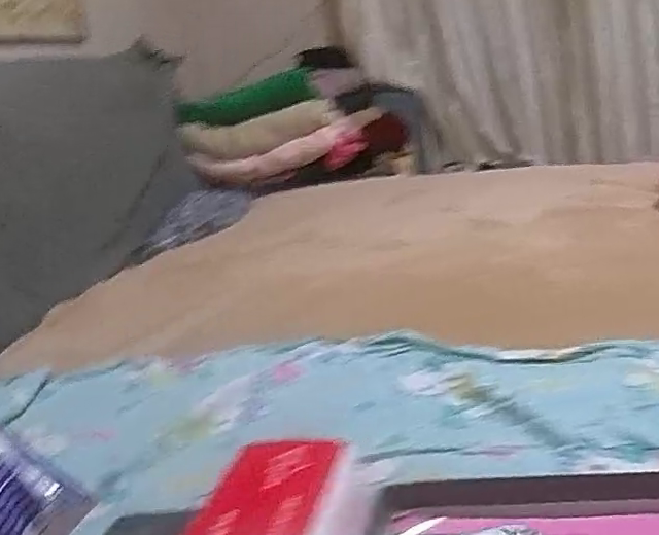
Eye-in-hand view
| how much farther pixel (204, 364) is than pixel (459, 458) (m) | 0.27 |
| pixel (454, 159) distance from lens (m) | 2.87 |
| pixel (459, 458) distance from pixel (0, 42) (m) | 1.66 |
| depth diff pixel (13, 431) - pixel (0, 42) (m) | -0.85 |
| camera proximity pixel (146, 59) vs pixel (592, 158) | pixel (146, 59) |
